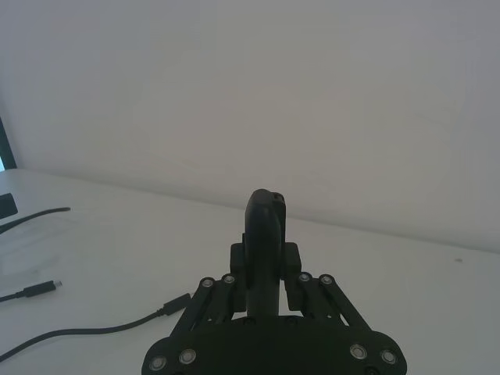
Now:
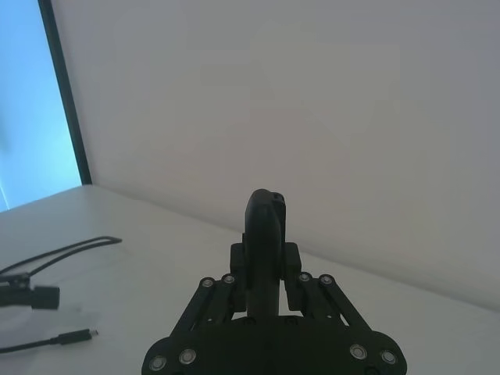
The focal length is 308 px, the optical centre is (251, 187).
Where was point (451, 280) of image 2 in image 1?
[347, 217]
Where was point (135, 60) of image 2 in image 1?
[61, 39]
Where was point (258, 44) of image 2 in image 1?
[185, 29]
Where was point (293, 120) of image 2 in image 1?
[220, 96]
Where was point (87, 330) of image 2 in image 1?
[51, 282]
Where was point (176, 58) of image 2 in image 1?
[106, 39]
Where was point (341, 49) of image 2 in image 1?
[255, 35]
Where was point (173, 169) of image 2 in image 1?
[109, 146]
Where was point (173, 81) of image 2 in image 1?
[104, 61]
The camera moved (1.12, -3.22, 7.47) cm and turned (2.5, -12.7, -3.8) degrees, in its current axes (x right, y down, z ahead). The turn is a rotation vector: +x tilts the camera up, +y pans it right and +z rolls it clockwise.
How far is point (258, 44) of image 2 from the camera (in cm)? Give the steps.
In image 1: (185, 29)
Lens distortion: small
Corrected for the turn = (185, 29) rotated by (-2.5, 12.7, 3.8) degrees = (265, 47)
Parallax in x = 265 - 258 = 7 px, too small to triangulate
Depth by eye ~ 40.9 cm
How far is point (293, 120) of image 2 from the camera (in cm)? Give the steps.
In image 1: (220, 96)
Lens distortion: small
Corrected for the turn = (220, 96) rotated by (-2.5, 12.7, 3.8) degrees = (294, 111)
Parallax in y = 111 - 120 = -9 px, too small to triangulate
Depth by eye ~ 41.8 cm
